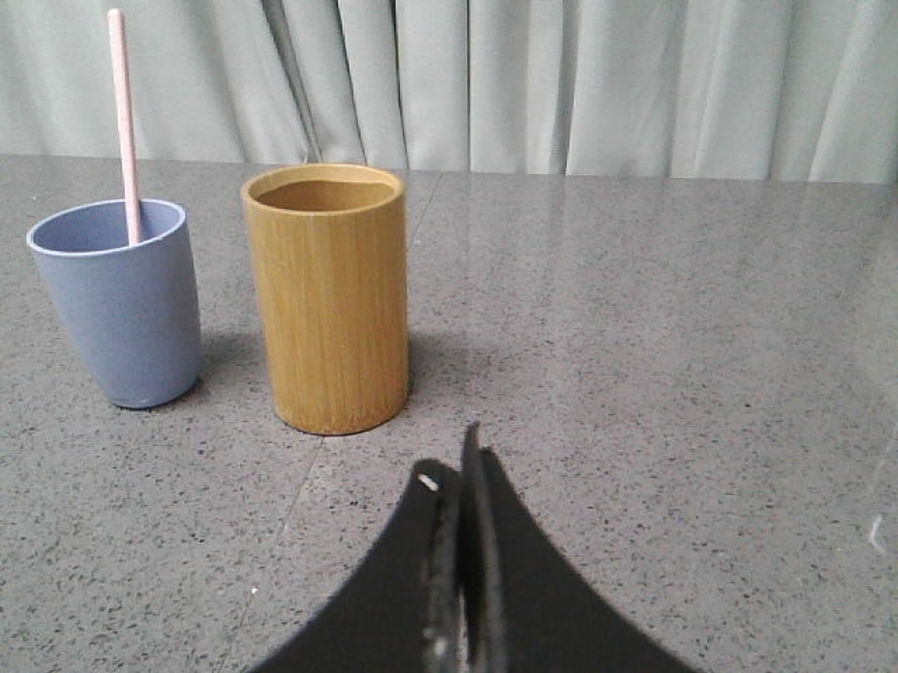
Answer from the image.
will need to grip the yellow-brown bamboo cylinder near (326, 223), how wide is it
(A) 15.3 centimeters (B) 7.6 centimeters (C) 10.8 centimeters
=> (B)
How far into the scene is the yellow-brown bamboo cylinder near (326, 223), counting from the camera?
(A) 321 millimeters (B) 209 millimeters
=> (A)
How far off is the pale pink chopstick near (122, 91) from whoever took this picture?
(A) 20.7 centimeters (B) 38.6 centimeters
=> (B)
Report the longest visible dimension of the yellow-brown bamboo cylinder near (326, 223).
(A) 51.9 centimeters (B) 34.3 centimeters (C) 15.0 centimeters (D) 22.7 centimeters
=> (C)
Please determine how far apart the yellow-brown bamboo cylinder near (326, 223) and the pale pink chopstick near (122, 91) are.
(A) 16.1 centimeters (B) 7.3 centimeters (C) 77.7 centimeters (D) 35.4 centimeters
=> (A)
